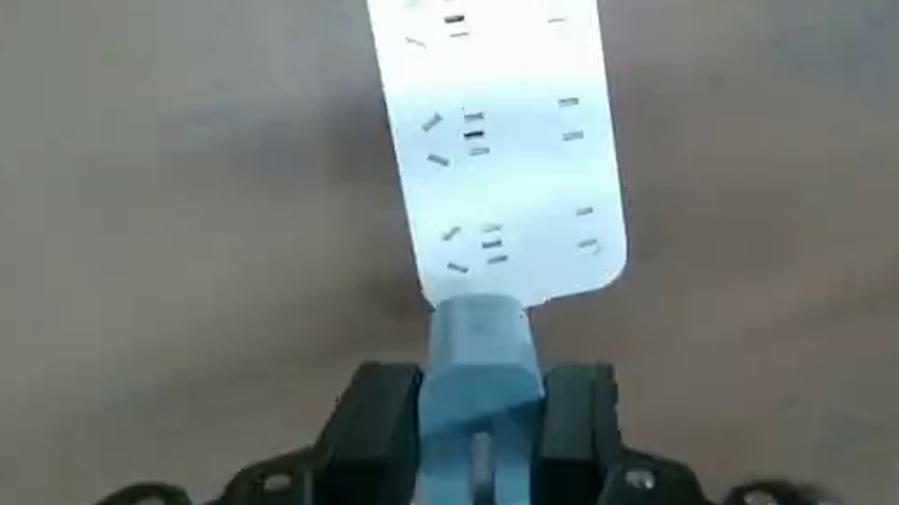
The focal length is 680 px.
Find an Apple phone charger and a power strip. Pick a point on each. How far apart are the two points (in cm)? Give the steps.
Apple phone charger: at (480, 376), depth ≈ 13.4 cm
Power strip: at (480, 37), depth ≈ 24.2 cm
Gap in the image plane ≈ 9.1 cm
Depth gap = 24.2 − 13.4 = 10.8 cm
Straight-line distance = √(gap in the image plane² + depth gap²) = √(9.1² + 10.8²) = 14.1 cm
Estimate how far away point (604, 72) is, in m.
0.250
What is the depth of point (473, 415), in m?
0.135
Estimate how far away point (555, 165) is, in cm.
25.3
